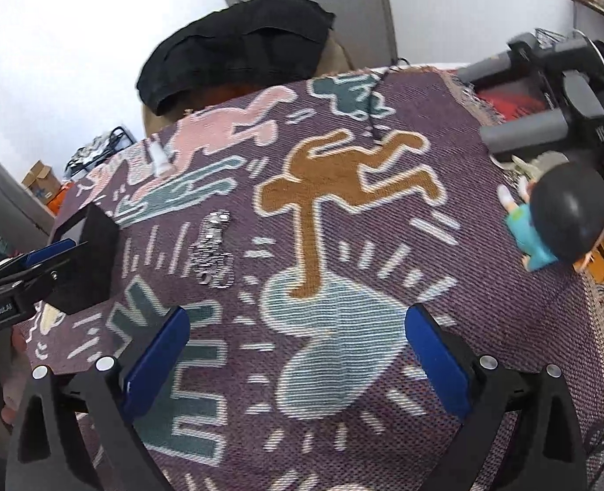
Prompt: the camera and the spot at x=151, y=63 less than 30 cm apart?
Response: no

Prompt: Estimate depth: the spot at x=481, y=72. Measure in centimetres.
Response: It's roughly 24.4 cm from the lens.

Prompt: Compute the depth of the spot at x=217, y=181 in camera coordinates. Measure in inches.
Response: 11.8 in, roughly.

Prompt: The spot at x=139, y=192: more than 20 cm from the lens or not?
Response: yes

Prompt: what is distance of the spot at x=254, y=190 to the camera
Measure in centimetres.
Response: Close to 27.3 cm.

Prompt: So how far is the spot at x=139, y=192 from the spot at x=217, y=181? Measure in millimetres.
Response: About 153 mm.

